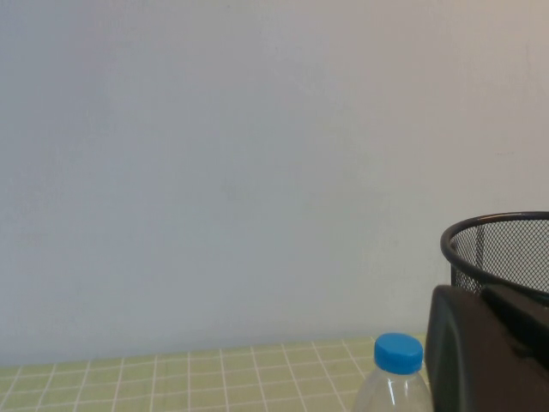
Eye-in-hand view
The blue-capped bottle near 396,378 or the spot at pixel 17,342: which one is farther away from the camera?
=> The spot at pixel 17,342.
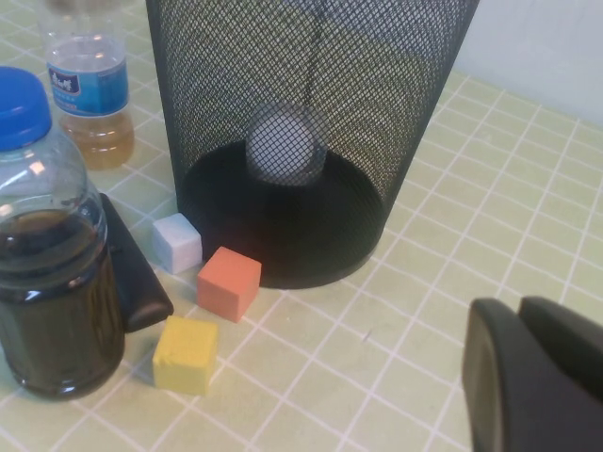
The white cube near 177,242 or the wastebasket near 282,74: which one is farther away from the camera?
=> The white cube.
